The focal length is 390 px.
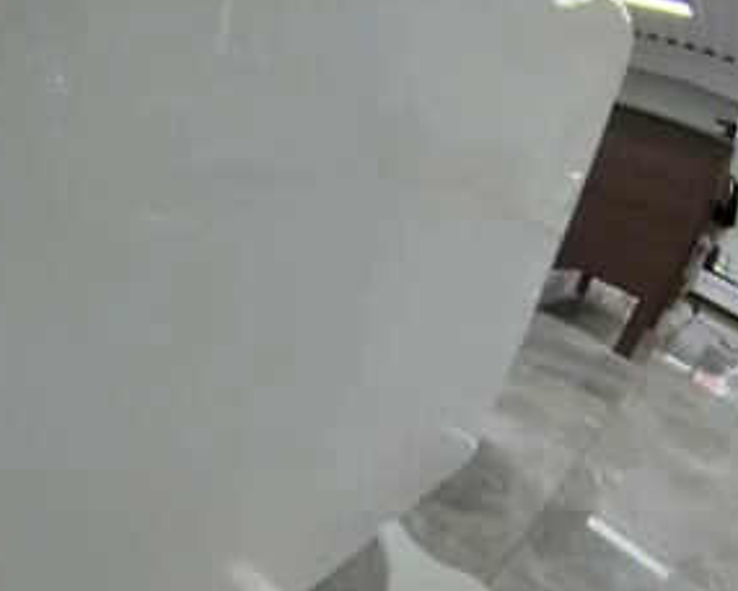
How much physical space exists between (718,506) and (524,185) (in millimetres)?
722

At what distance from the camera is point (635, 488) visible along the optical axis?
0.511m

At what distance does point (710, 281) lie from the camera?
386.6 cm

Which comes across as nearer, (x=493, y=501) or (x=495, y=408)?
(x=493, y=501)

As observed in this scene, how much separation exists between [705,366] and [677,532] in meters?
1.346

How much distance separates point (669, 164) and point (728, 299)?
4.342m

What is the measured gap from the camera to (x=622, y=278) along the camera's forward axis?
112.5cm

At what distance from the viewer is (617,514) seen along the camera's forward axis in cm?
44.8

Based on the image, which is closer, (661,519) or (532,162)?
(532,162)

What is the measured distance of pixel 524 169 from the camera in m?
0.294

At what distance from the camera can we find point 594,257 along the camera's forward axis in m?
1.189

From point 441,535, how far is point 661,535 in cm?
36.9

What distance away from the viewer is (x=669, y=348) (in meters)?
1.414

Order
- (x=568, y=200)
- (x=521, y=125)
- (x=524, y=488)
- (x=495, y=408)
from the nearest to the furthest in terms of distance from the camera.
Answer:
(x=521, y=125), (x=568, y=200), (x=524, y=488), (x=495, y=408)

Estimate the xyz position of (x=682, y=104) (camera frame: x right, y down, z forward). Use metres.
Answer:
(3.553, -2.583, 3.919)

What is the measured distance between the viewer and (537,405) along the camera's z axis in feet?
2.341

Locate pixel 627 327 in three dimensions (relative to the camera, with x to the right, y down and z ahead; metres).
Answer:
(0.833, 0.062, 1.122)

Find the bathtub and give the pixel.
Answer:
[60, 234]
